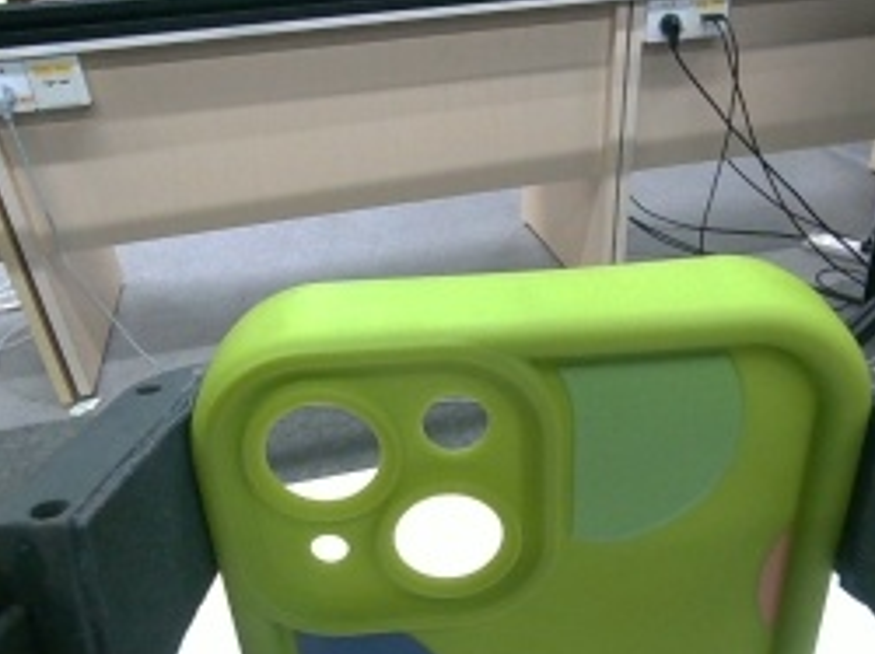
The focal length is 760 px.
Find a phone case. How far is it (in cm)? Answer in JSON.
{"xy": [526, 603], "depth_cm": 9.3}
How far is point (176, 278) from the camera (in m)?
2.09
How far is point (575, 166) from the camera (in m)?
1.63
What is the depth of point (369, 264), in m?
2.12
